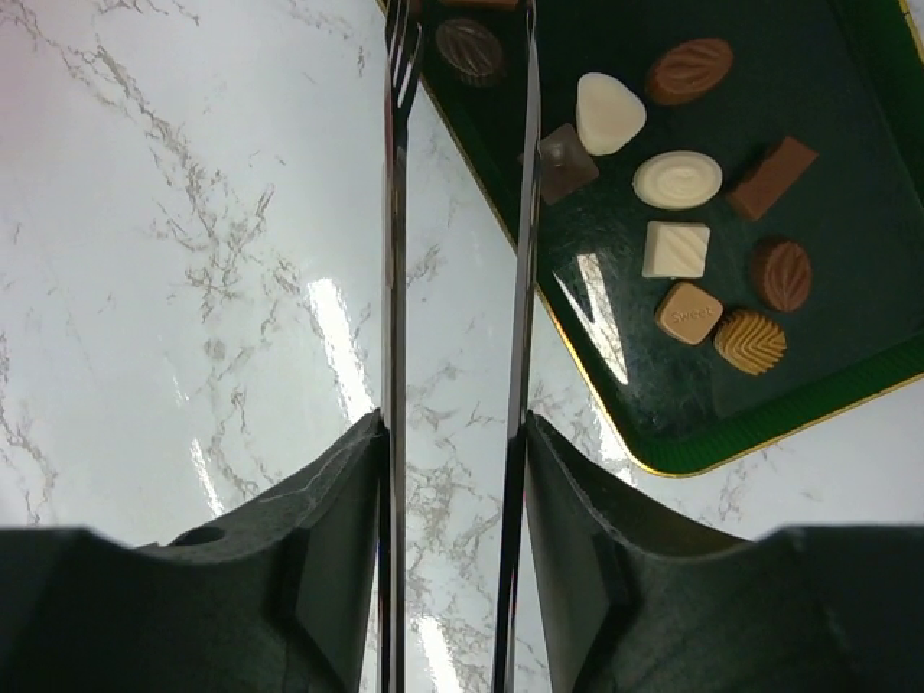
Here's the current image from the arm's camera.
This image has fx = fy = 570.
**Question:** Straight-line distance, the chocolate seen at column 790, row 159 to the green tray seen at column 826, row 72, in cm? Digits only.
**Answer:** 4.8

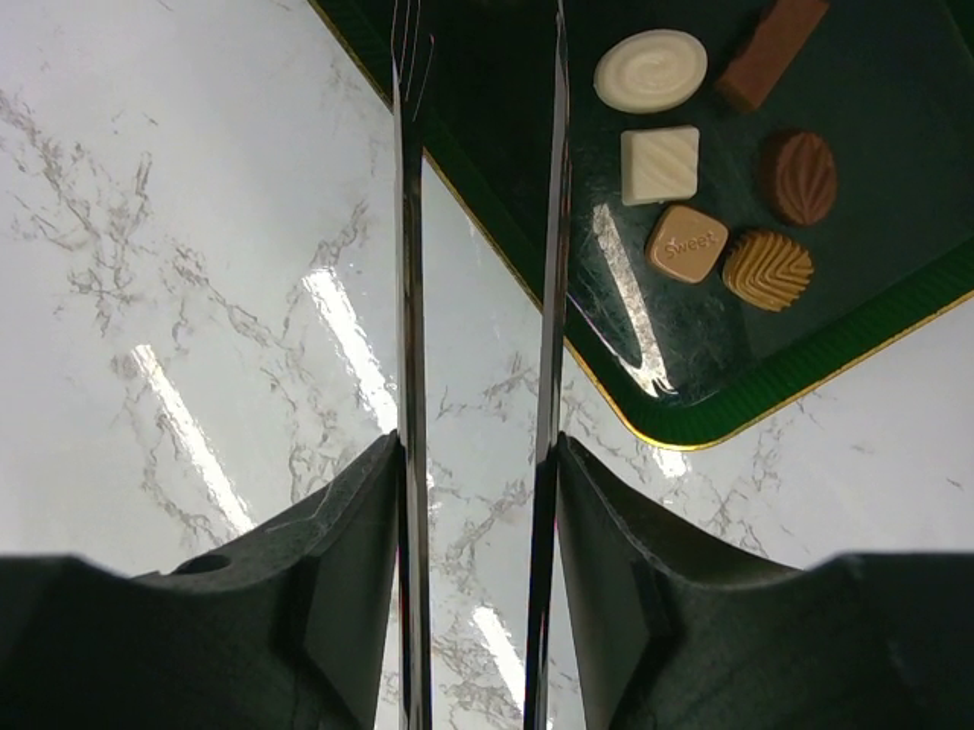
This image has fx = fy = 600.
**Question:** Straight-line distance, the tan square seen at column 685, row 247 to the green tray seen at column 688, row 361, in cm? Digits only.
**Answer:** 5.0

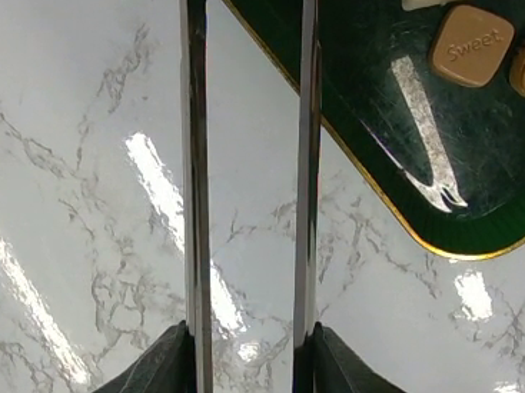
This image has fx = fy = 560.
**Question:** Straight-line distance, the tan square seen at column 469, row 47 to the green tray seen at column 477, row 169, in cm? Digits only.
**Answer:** 5.0

